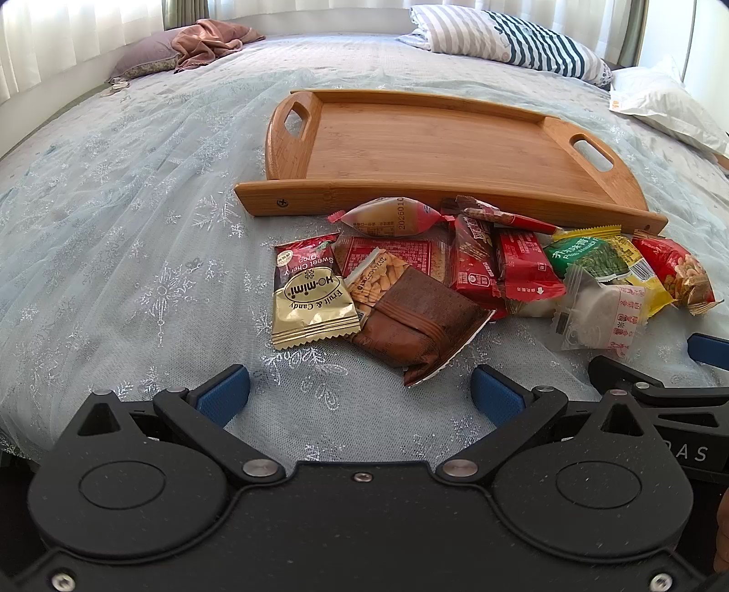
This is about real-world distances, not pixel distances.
Going straight from pixel (359, 301) to pixel (269, 231) covers 8.7 cm.
The distance from the camera to pixel (640, 424) is 6.0 cm.
The estimated depth of pixel (269, 231) from the camera is 21.1 cm.
The Euclidean distance from pixel (325, 331) to pixel (98, 263) measures 17.3 cm.
